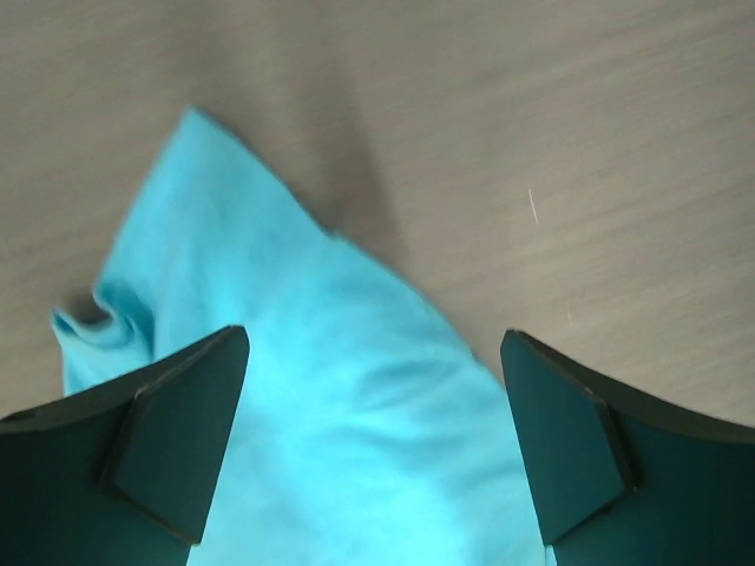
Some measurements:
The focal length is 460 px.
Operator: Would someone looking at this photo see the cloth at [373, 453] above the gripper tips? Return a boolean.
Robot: False
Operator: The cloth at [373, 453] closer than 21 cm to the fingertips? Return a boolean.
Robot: True
